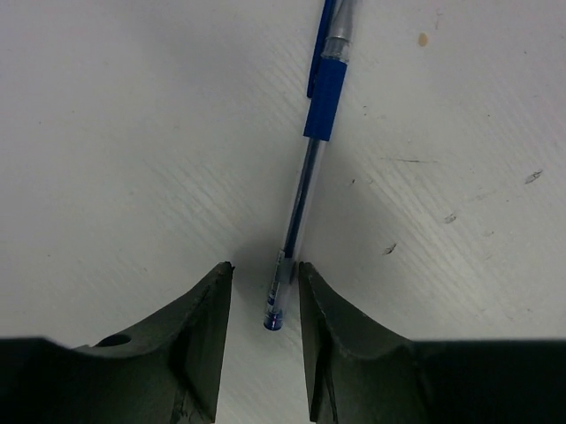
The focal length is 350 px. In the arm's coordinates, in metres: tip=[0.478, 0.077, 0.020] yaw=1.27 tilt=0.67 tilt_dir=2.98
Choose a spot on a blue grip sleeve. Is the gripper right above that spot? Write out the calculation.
Blue grip sleeve: pixel (331, 74)
Where the gripper would land: (270, 269)
Offset right in the picture ≈ 0.025 m
Offset up in the picture ≈ 0.079 m
Picture right, in the arm's axes = (cos(yaw), sin(yaw)) = (cos(1.27), sin(1.27)) = (0.296, 0.955)
Picture up, in the arm's axes = (-sin(yaw), cos(yaw)) = (-0.955, 0.296)
Move = offset right × picture right + offset up × picture up = 0.025 × (0.296, 0.955) + 0.079 × (-0.955, 0.296) = (-0.068, 0.047) m
New position = tip + move = (0.478, 0.077) + (-0.068, 0.047) = (0.410, 0.124) m
Length of the move = √((-0.068)² + 0.047²) = 0.083 m
Lined up (within 0.02 m)? 0.083 ≥ 0.02, so no
